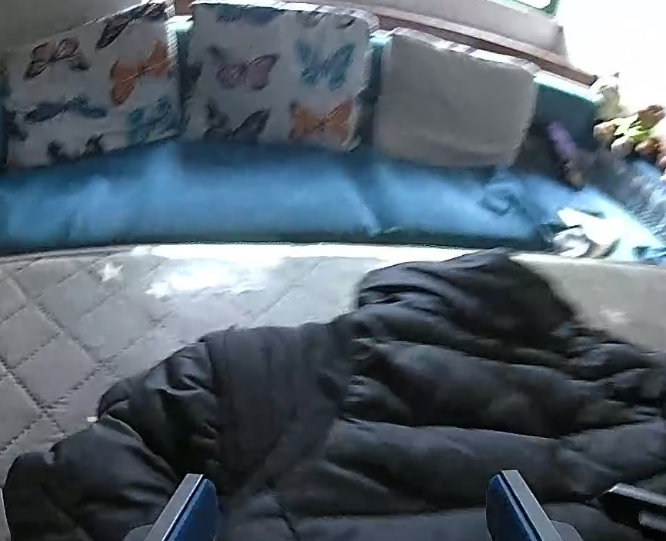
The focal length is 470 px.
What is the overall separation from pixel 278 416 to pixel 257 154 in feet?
4.450

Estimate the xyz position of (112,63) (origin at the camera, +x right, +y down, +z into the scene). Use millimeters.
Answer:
(-734, -729, 1377)

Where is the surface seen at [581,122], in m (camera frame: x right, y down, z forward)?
(1.129, -0.737, 1.931)

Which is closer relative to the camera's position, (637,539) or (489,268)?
(637,539)

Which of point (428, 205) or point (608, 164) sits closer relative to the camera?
point (428, 205)

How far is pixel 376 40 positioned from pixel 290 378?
5.527 ft

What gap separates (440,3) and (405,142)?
1246 millimetres

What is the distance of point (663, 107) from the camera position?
1.714 meters

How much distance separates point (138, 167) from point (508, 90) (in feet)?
4.444

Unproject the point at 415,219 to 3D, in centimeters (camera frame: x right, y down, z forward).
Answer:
(22.6, -14.4, 129.9)

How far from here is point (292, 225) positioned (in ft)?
3.869

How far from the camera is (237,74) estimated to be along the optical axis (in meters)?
1.483

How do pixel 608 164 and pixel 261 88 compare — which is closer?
pixel 261 88

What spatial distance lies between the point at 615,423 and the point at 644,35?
2562 millimetres

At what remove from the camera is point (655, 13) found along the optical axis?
5.772 ft

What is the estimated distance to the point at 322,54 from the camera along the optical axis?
1518 mm

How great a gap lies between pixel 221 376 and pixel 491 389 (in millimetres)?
141

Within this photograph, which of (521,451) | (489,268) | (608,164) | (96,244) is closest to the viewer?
(521,451)

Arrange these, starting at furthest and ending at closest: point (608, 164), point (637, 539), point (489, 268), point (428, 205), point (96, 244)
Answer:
point (608, 164) → point (428, 205) → point (96, 244) → point (489, 268) → point (637, 539)

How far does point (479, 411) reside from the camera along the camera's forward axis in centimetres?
22.7

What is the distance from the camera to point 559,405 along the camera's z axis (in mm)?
236

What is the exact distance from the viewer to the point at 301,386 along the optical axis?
22.9 centimetres

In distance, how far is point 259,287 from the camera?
0.425 metres
